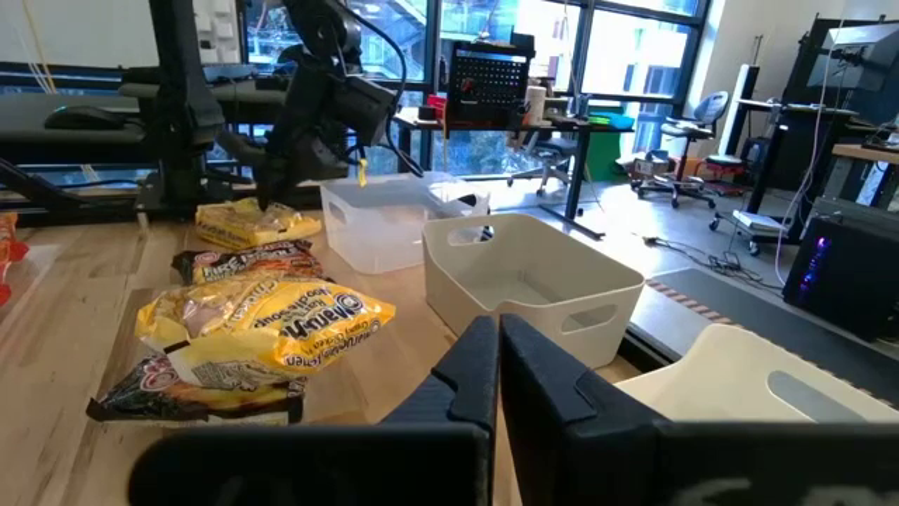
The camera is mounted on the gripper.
<question>Rotate this image 180 degrees: would the red-orange packet at pixel 14,248 then appear lower than the dark Maruchan noodle packet at pixel 151,398?</question>
<answer>Yes</answer>
<question>Taking horizontal pixel position as a number rising toward the right, does the yellow packet at pixel 250,331 score higher than the red-orange packet at pixel 14,248?</question>
<answer>Yes</answer>
<question>Facing the lens head-on, would the red-orange packet at pixel 14,248 be off to your right or left?</question>
<answer>Right</answer>
<question>Subtracting the camera distance of the dark Maruchan noodle packet at pixel 151,398 from that of the red-orange packet at pixel 14,248, is the result negative or positive?</question>
<answer>Positive</answer>
<question>Which of the yellow packet at pixel 250,331 or the red-orange packet at pixel 14,248 would a ball rolled straight from the camera at constant speed hit first, if aimed at each in turn?</question>
<answer>The yellow packet</answer>
